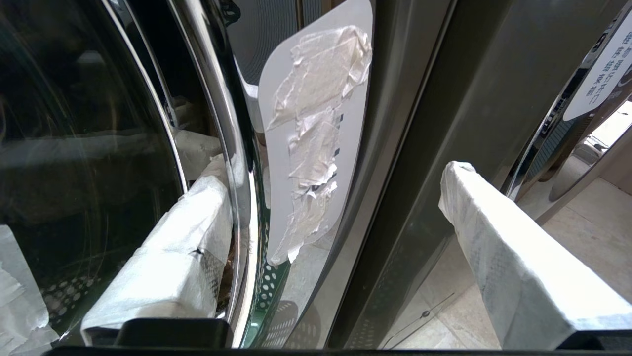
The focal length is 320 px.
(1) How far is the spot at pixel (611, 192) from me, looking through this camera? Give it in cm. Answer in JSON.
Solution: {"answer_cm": 102.9}
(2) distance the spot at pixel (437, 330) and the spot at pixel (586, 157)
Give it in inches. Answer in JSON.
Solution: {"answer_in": 17.2}
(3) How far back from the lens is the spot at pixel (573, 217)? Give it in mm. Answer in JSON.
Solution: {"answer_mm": 1000}
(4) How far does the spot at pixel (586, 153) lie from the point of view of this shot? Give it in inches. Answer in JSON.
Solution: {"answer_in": 17.7}
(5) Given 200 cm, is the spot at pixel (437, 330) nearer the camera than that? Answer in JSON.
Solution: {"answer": true}
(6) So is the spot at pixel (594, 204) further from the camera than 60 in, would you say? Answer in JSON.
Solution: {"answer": false}
